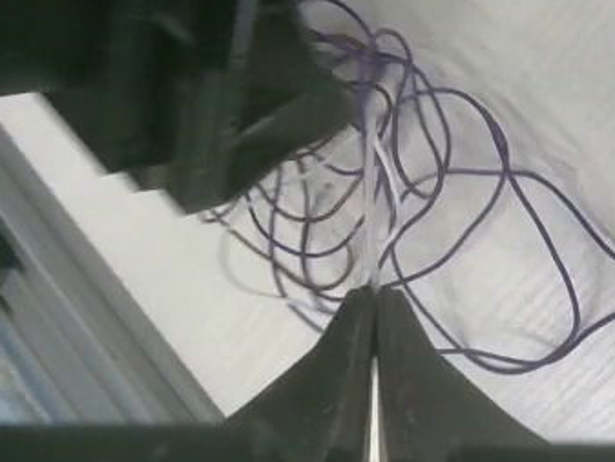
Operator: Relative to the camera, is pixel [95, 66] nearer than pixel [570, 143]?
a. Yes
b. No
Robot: a
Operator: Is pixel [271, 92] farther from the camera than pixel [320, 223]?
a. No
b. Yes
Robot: a
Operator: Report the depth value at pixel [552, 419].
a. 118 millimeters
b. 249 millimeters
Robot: b
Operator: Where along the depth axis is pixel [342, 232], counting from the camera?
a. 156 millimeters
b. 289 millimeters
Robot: b
